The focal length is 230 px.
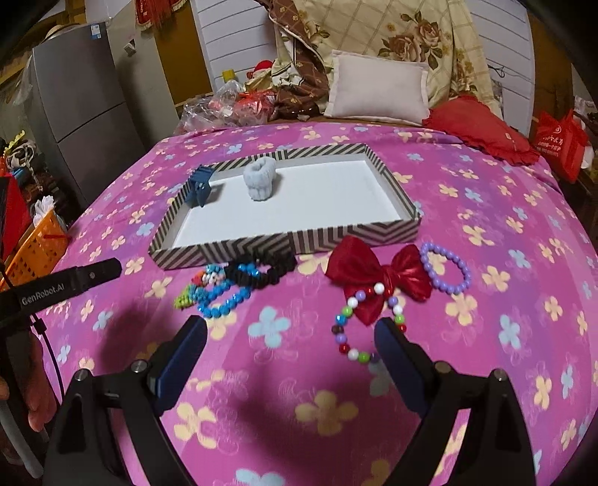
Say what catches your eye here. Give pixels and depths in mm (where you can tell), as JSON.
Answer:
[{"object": "grey fridge", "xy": [82, 112]}, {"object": "blue bead bracelet", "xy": [220, 299]}, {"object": "multicoloured bead bracelet", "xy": [358, 325]}, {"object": "black scrunchie", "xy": [269, 271], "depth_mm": 235}, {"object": "striped-rimmed tray", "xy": [292, 241], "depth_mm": 237}, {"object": "red cushion", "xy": [481, 129]}]

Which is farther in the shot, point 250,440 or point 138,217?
point 138,217

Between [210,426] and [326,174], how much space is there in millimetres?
382

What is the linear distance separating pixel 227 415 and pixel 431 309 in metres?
0.207

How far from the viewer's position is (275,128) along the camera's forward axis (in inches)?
24.62

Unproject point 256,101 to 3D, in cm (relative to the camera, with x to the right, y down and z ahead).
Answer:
(-13.2, -63.4, 78.0)

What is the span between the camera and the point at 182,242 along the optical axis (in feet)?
1.004

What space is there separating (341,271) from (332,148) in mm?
274

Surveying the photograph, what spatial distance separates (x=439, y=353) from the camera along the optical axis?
0.154 metres

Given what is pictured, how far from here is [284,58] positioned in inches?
29.32

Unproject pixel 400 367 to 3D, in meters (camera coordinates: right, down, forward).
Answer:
(0.046, 0.046, 0.077)

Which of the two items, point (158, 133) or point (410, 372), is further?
point (158, 133)

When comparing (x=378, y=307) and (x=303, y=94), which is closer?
(x=378, y=307)

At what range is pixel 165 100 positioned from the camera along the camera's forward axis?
1.160 metres

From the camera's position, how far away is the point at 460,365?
140mm

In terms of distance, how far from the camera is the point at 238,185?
38.5 cm

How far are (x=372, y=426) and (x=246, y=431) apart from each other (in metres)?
0.098

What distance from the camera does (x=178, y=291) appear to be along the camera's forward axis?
24.7 cm
